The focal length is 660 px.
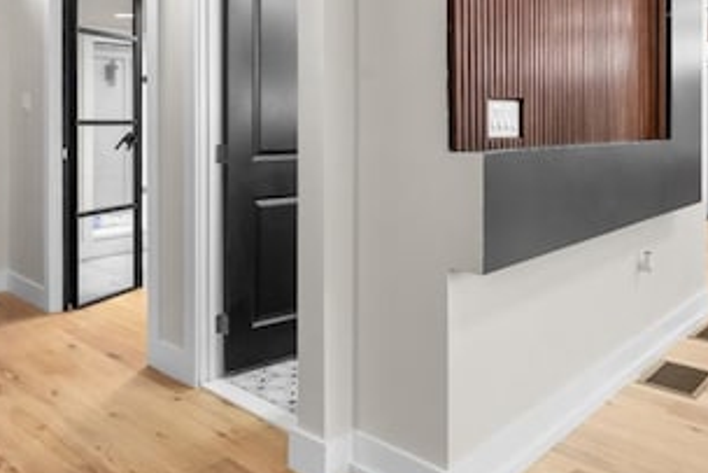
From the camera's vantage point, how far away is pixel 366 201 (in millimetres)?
2178

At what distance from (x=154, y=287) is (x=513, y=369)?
5.82 feet

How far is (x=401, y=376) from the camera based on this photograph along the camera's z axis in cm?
212

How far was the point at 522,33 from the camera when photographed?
2.21 meters

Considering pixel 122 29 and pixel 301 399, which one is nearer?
pixel 301 399

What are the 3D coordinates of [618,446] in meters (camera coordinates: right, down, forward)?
(0.96, 0.77, 2.55)

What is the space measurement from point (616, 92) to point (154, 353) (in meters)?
2.44

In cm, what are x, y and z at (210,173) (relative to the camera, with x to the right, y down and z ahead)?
(-66, -29, 297)

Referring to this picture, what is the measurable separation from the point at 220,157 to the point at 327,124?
40.5 inches

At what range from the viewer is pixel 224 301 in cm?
307

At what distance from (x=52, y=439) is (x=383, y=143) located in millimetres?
1657

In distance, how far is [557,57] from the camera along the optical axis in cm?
243

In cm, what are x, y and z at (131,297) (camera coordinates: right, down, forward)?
(-157, 42, 453)

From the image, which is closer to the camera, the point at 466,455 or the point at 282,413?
the point at 466,455

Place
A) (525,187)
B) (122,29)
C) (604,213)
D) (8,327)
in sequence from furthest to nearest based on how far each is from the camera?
(122,29) → (8,327) → (604,213) → (525,187)

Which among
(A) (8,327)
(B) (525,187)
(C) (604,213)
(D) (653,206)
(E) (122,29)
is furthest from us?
(E) (122,29)

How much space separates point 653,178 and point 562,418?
1133 mm

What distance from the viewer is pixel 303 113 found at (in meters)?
2.14

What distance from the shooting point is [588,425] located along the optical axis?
271 centimetres

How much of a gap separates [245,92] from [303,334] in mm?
1322

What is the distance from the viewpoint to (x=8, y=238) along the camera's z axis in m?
4.63

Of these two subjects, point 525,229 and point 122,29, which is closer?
point 525,229

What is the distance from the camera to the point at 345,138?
7.05ft
